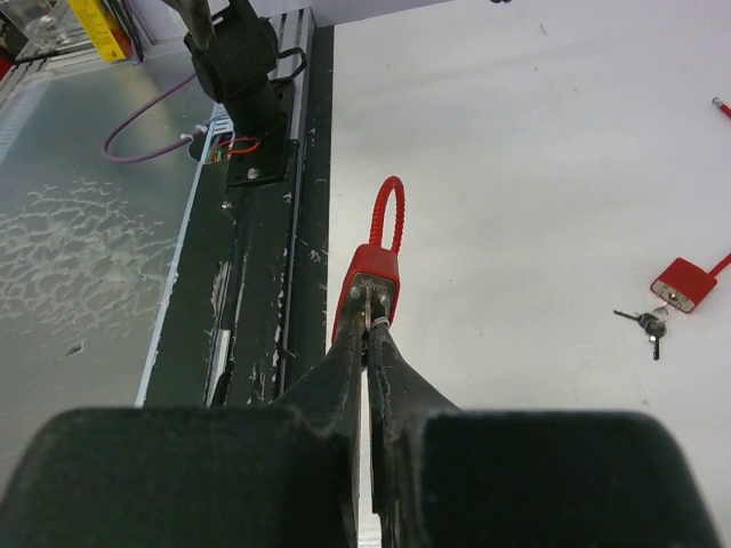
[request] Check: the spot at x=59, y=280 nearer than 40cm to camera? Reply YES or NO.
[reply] NO.
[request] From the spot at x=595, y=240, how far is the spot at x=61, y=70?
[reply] Approx. 906mm.
